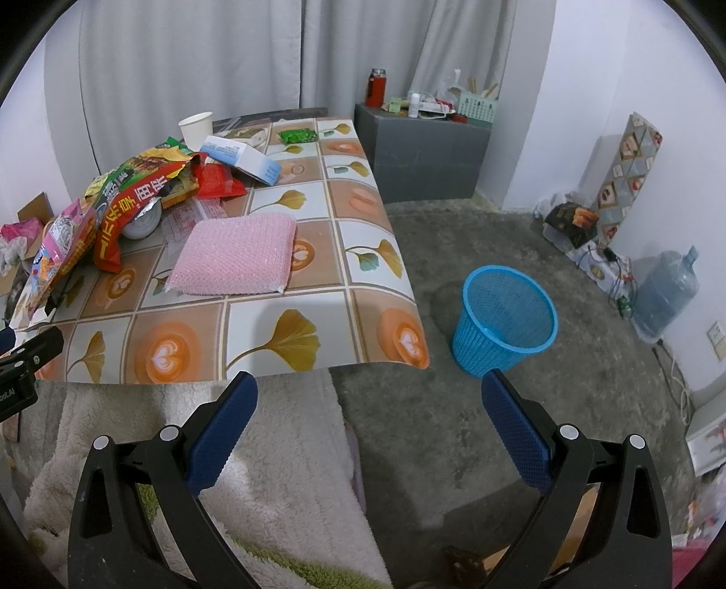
Depth of the blue-white box near (240, 158) from the viewer? I need it in mm. Answer: 262 millimeters.
Find the depth of the blue wastebasket near (504, 333). I need it in mm. Answer: 730 millimeters.
What's the depth to the concrete floor near (453, 430)? I need it in mm. Answer: 599 millimeters.
How far from the camera would you say the spot at pixel (356, 103) is? I need it in mm. Answer: 1074 millimeters.
Between the spot at pixel (404, 326) and the spot at pixel (603, 383), what's closest to the camera? Answer: The spot at pixel (404, 326).
What is the distance between the camera and the spot at pixel (271, 72)? I need it in mm. Answer: 843 millimeters.
Out of the spot at pixel (437, 84) and the spot at pixel (570, 389), which one is the farther away? Answer: The spot at pixel (437, 84).
In this picture, how far from the camera is the spot at pixel (464, 471)? I need it in mm. Answer: 532 millimeters.
